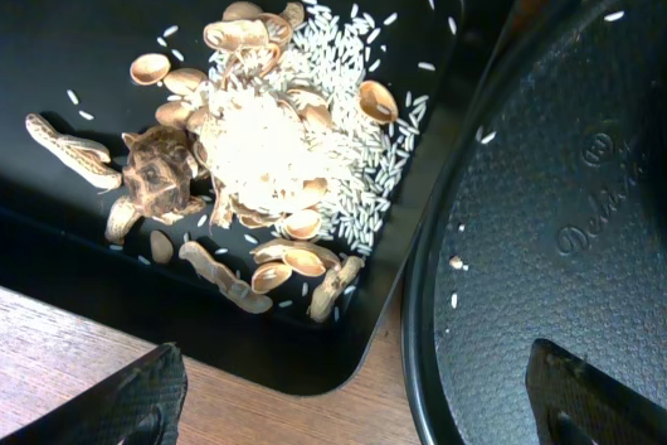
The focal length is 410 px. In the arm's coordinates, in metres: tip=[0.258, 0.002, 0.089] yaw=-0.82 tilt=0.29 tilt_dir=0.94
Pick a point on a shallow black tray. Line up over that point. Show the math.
Shallow black tray: pixel (58, 42)
Where the gripper would land: (367, 256)
Offset right in the picture ≈ -0.140 m
Offset up in the picture ≈ 0.096 m
Picture right, in the arm's axes = (cos(yaw), sin(yaw)) = (cos(-0.82), sin(-0.82)) = (0.682, -0.731)
Picture up, in the arm's axes = (-sin(yaw), cos(yaw)) = (0.731, 0.682)
Move = offset right × picture right + offset up × picture up = -0.140 × (0.682, -0.731) + 0.096 × (0.731, 0.682) = (-0.025, 0.168) m
New position = tip + move = (0.258, 0.002) + (-0.025, 0.168) = (0.233, 0.170) m
Distance to move = √((-0.025)² + 0.168²) = 0.170 m
Lined up to begin with (within 0.02 m)? 0.170 ≥ 0.02, so no
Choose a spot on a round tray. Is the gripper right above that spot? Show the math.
Round tray: pixel (560, 243)
Where the gripper would land: (367, 256)
Offset right in the picture ≈ 0.088 m
Offset up in the picture ≈ 0.008 m
Picture right, in the arm's axes = (cos(yaw), sin(yaw)) = (cos(-0.82), sin(-0.82)) = (0.682, -0.731)
Picture up, in the arm's axes = (-sin(yaw), cos(yaw)) = (0.731, 0.682)
Move = offset right × picture right + offset up × picture up = 0.088 × (0.682, -0.731) + 0.008 × (0.731, 0.682) = (0.066, -0.059) m
New position = tip + move = (0.258, 0.002) + (0.066, -0.059) = (0.324, -0.057) m
Distance to move = √(0.066² + (-0.059)²) = 0.089 m
Lined up (within 0.02 m)? 0.089 ≥ 0.02, so no
